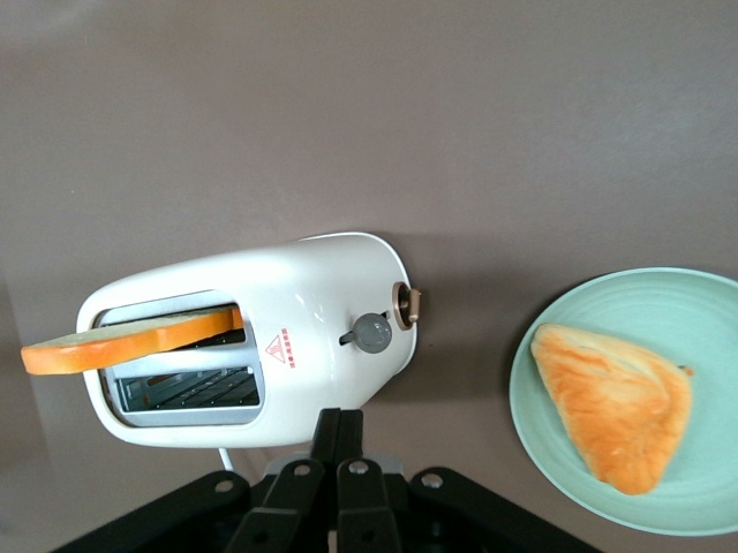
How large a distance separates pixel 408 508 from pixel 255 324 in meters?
0.192

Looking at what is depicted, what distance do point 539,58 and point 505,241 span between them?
0.143 meters

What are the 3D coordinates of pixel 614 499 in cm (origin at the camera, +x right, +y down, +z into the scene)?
(18.9, 17.5, 34.7)

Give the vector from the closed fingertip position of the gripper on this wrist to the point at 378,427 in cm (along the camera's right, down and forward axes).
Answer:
(1.4, 9.2, 27.5)

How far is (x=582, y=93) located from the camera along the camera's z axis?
33.1 cm

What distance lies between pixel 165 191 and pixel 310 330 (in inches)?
13.03

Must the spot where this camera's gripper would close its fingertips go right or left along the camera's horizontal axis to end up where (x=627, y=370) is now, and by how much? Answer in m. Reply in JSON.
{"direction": "right", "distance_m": 0.185}

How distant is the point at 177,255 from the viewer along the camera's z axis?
50.0 centimetres

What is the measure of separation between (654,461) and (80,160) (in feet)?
2.188

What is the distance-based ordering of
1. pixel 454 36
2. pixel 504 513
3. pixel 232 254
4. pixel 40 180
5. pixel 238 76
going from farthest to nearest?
pixel 40 180
pixel 238 76
pixel 454 36
pixel 232 254
pixel 504 513

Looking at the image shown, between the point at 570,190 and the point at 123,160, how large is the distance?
48.0 cm

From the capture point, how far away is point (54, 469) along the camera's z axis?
0.636 m

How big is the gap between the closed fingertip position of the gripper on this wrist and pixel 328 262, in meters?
0.156

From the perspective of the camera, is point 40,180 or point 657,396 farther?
point 40,180

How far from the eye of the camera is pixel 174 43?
0.467 metres

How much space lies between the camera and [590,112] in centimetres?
33.0

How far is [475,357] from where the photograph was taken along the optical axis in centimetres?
38.6

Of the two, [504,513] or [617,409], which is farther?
[617,409]

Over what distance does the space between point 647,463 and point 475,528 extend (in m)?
0.303

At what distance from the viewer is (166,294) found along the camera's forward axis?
0.974 ft

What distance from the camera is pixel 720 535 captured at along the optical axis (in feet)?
1.087

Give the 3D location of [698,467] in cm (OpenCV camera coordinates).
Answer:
(24.0, 14.1, 32.6)

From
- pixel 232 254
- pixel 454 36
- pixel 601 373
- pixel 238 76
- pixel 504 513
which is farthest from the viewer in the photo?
pixel 238 76

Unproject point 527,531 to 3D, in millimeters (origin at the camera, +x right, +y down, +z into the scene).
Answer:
(30, 49, 85)

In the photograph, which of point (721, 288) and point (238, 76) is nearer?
point (721, 288)

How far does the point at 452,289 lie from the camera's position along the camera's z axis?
38.6cm

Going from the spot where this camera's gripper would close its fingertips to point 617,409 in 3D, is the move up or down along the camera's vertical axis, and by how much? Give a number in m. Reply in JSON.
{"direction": "down", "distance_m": 0.038}
